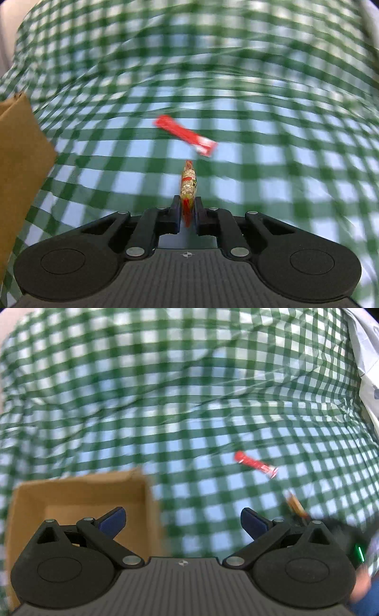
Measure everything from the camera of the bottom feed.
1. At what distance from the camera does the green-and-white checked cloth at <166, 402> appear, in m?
0.445 m
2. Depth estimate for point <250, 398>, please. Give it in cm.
44.4 cm
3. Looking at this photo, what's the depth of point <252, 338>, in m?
0.339 m
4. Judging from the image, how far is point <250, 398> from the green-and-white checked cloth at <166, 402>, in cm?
23.6 cm
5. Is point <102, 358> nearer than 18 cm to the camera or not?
No
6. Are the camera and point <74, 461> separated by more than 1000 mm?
No
